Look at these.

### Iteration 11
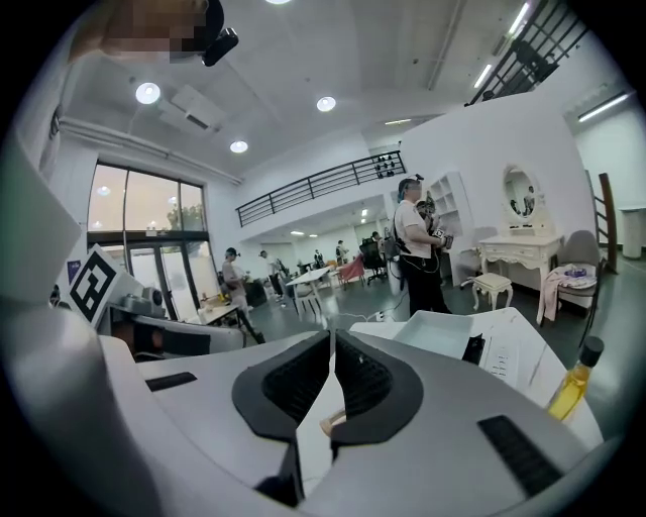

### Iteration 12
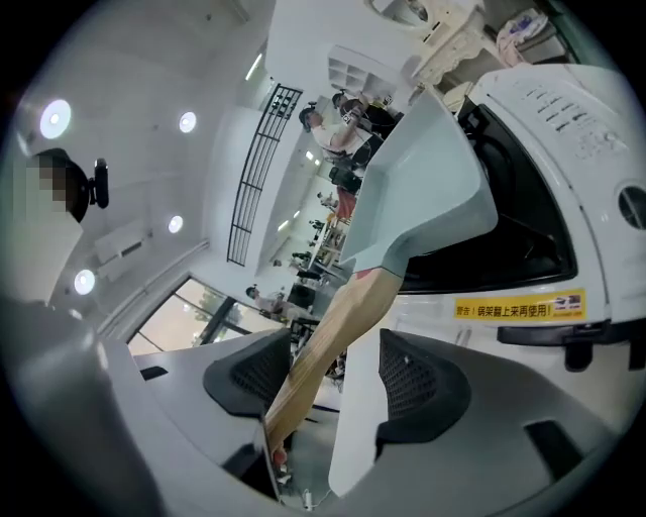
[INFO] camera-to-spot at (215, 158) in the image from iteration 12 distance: 3.48 meters
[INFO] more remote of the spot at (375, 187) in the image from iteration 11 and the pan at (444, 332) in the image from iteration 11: the spot at (375, 187) in the image from iteration 11
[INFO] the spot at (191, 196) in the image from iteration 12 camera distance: 3.51 meters
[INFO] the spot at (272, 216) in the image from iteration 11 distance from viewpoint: 4.71 meters
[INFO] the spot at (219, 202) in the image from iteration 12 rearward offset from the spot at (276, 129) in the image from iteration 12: 0.87 meters
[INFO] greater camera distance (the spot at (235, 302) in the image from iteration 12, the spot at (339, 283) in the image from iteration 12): the spot at (235, 302) in the image from iteration 12
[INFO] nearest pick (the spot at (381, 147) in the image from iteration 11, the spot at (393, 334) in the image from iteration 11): the spot at (393, 334) in the image from iteration 11
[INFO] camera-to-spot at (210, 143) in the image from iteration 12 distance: 3.15 meters
